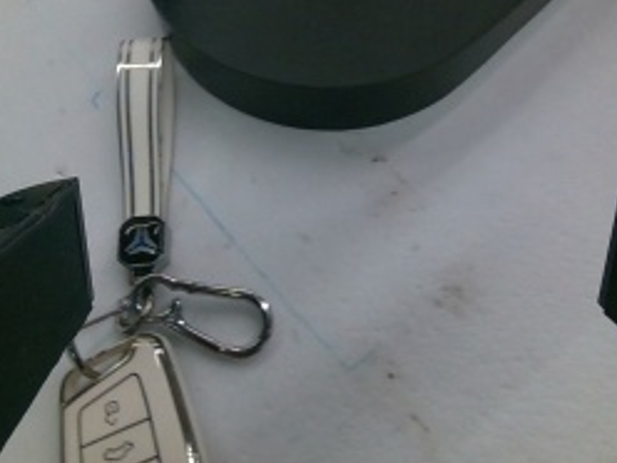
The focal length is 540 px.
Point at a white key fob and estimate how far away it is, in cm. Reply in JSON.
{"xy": [128, 416], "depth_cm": 15.3}
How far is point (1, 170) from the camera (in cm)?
20.7
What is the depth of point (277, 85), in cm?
18.4
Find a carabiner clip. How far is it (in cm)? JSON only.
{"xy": [138, 314], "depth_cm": 16.9}
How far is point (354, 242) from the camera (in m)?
0.19
